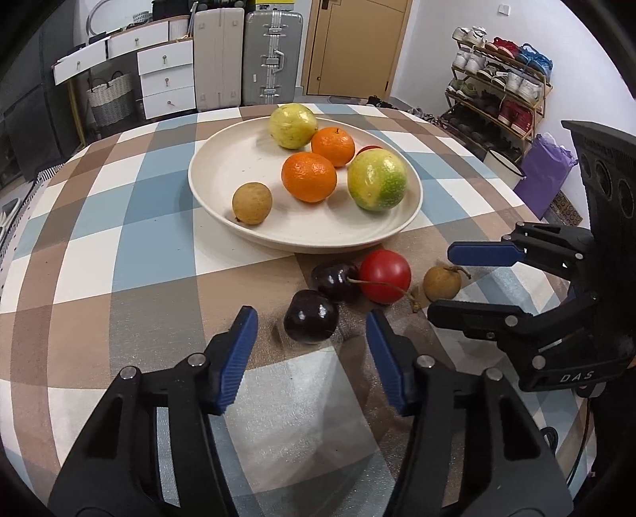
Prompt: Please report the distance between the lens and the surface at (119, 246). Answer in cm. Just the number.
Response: 18.5

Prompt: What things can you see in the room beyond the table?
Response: Suitcases, white drawers, a basket, a door, a shoe rack, a purple bag

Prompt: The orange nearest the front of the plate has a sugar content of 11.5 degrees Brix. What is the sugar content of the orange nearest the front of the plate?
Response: Its sugar content is 11.5 degrees Brix.

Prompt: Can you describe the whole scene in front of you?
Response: A table with a checked cloth holds a pale plate of mixed fruit, with a few more small fruits lying on the cloth nearby. Black gripper jaws with blue pads reach in from the bottom and the right. Behind the table are two suitcases, white drawers, a closed door and a rack full of shoes.

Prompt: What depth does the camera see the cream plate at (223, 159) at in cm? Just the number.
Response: 26.9

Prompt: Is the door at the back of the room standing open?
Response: No, it's closed.

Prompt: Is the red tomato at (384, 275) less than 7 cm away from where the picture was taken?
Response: No

